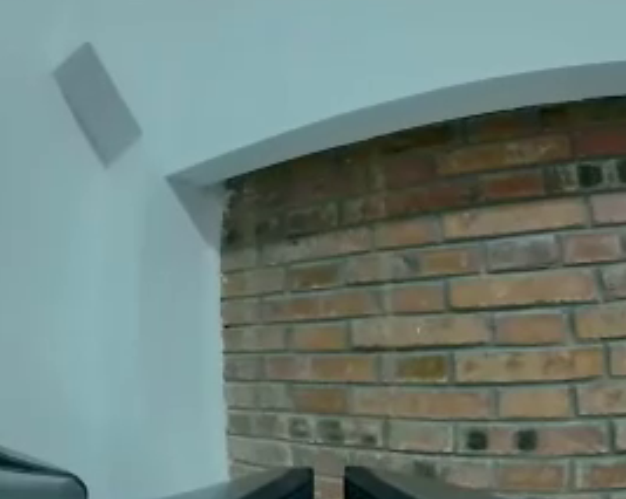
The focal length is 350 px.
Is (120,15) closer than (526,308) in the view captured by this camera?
No

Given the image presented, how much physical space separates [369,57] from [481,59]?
0.17m

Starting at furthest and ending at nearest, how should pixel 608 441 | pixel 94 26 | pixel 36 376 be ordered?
1. pixel 94 26
2. pixel 36 376
3. pixel 608 441

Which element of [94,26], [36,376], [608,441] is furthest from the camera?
[94,26]

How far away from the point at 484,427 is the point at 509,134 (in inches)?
19.23

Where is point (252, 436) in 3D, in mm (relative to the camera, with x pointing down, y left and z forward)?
(380, 128, 647)

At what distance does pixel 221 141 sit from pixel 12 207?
40.7 cm

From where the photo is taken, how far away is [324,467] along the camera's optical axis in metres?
0.56

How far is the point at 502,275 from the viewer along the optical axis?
0.51m

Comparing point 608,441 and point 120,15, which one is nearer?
point 608,441

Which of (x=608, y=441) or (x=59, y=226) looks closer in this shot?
(x=608, y=441)

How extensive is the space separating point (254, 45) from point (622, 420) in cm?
89.7

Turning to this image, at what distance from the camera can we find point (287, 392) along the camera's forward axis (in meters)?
0.63

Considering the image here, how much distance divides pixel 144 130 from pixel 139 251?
0.24m

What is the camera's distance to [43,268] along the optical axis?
1.869ft

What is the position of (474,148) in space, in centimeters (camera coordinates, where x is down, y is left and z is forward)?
(-18.0, -27.6, 57.0)

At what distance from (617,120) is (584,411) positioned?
0.48 meters

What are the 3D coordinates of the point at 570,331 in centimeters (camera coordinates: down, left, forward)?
(11.5, -38.9, 44.3)

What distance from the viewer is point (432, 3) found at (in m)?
0.49

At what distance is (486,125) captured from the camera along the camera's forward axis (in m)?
0.57

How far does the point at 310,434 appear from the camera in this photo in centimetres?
59.2

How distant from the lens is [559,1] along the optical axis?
1.332 feet

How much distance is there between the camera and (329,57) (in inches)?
21.86
